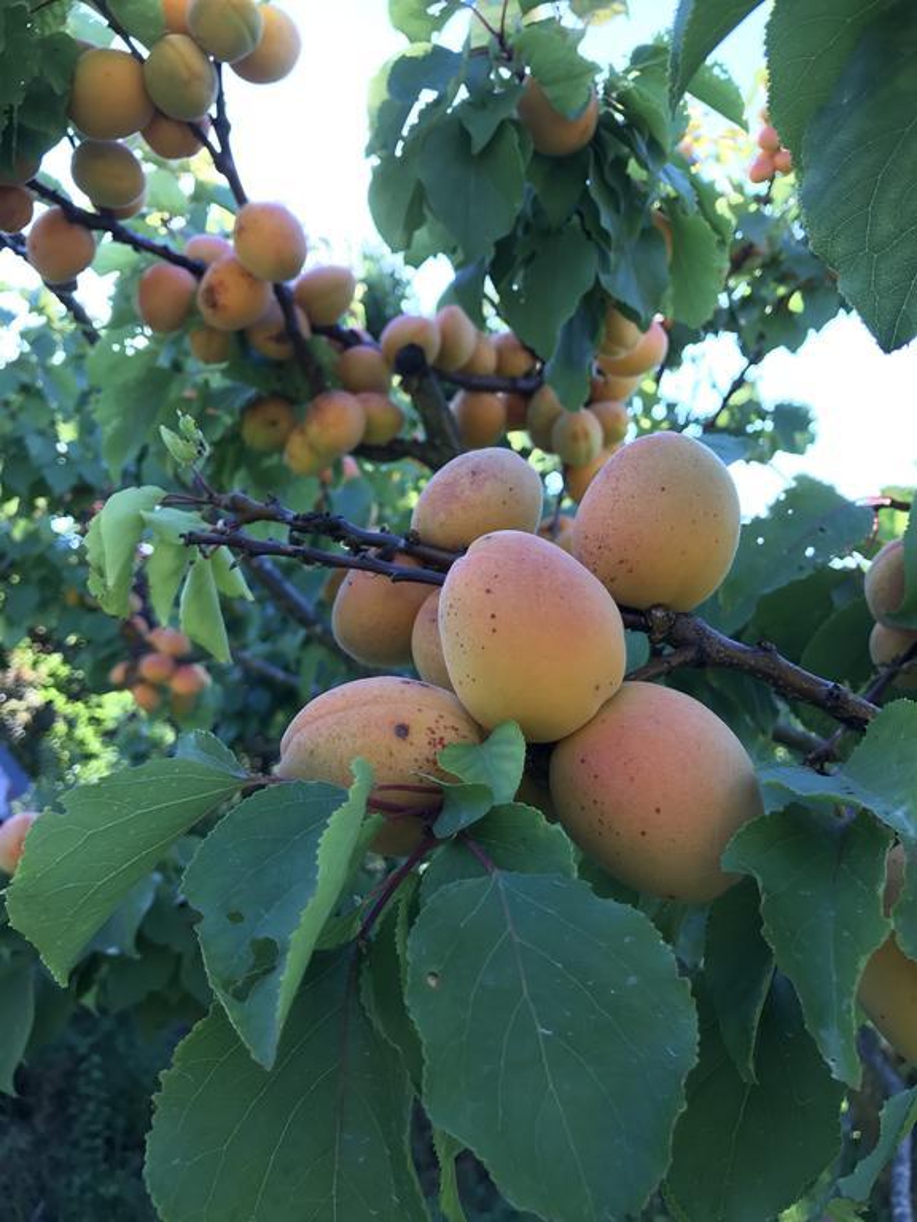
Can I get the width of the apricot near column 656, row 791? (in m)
0.04 meters
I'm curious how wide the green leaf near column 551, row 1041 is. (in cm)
7 centimeters
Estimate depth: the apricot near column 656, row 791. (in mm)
376 millimeters
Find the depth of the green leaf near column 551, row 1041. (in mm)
323 millimeters
